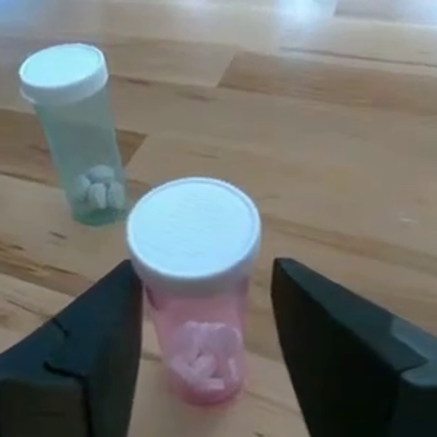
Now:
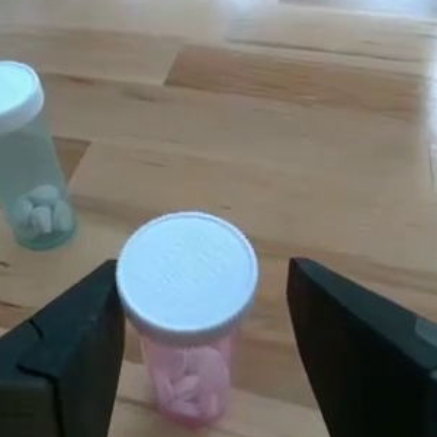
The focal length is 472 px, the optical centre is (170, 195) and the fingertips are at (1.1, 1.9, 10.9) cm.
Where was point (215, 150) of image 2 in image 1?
[263, 145]
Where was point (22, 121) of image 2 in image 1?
[88, 92]
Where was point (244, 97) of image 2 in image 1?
[295, 99]
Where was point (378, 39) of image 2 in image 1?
[435, 49]
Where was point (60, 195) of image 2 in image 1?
[116, 176]
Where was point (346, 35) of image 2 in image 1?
[401, 45]
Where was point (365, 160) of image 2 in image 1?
[415, 159]
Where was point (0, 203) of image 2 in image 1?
[61, 177]
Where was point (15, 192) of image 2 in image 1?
[75, 168]
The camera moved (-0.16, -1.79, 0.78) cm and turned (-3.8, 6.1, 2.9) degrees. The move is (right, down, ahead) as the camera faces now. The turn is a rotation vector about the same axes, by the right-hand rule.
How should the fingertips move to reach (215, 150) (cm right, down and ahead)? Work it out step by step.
Match in image 1: (263, 145)
Lens distortion: small
Without the rotation = (263, 145) rotated by (3.8, -6.1, -2.9) degrees = (209, 111)
Shift in y = 111 − 150 = -39 px
Pixels from centre = 111 − 195 = -84 px
Depth = (focal length × move down − pixels from centre × move ahead) / shift = (472 × (-1.79) − (-84) × 0.78) / (-39) = (-844.88 − (-65.52)) / (-39) = -779.36 / (-39) = 20.0 cm
Right of the camera = (x − centre x) × depth / focal length = (215 − 170) × 20.0 / 472 = 1.9 cm
Down from the camera = (y − centre y) × depth / focal length = (150 − 195) × 20.0 / 472 = -1.9 cm
From the fingertips = (right, down, depth) − fingertips = (1.9, -1.9, 20.0) − (1.1, 1.9, 10.9) = (0.8, -3.8, 9.1) cm
If I closed now, would that point be between the fingertips? no
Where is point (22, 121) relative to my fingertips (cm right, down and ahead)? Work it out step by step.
Match in image 1: (88, 92)
Lens distortion: small
Without the rotation = (88, 92) rotated by (3.8, -6.1, -2.9) degrees = (27, 61)
Shift in y = 61 − 121 = -60 px
Pixels from centre = 61 − 195 = -134 px
Depth = (focal length × move down − pixels from centre × move ahead) / shift = (472 × (-1.79) − (-134) × 0.78) / (-60) = (-844.88 − (-104.52)) / (-60) = -740.36 / (-60) = 12.3 cm
Right of the camera = (x − centre x) × depth / focal length = (22 − 170) × 12.3 / 472 = -3.9 cm
Down from the camera = (y − centre y) × depth / focal length = (121 − 195) × 12.3 / 472 = -1.9 cm
From the fingertips = (right, down, depth) − fingertips = (-3.9, -1.9, 12.3) − (1.1, 1.9, 10.9) = (-5.0, -3.8, 1.4) cm
If I closed now, would that point be between the fingertips? no
